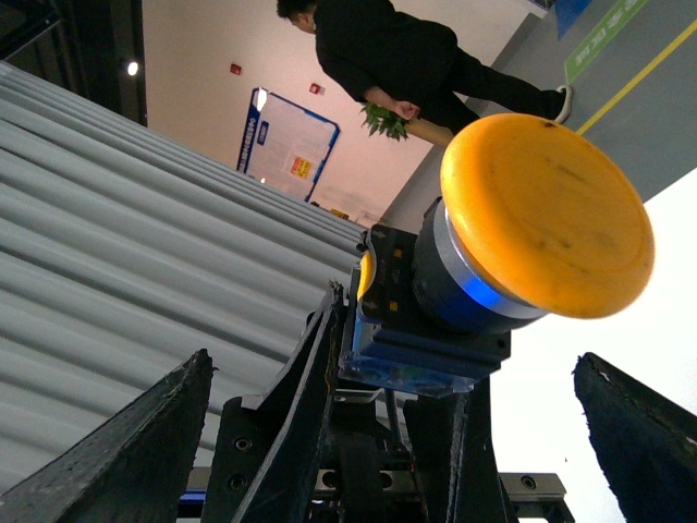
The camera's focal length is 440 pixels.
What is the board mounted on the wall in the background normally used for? Displaying information or notices
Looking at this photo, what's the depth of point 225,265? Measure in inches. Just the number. 69.3
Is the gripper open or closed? The gripper appears to be open, with its two dark fingers set wide apart.
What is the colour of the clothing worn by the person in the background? Black
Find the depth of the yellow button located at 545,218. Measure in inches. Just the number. 2.4
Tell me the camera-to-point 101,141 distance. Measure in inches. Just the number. 73.0
